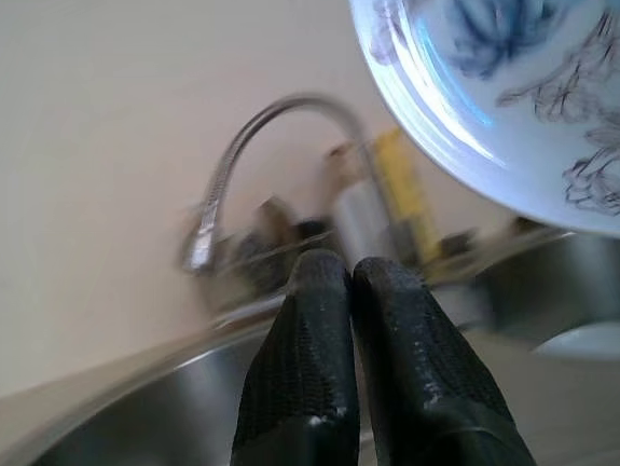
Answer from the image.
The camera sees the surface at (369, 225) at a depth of 56.4 centimeters.
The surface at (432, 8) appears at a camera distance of 17.6 centimeters.
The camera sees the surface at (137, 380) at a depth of 49.4 centimeters.
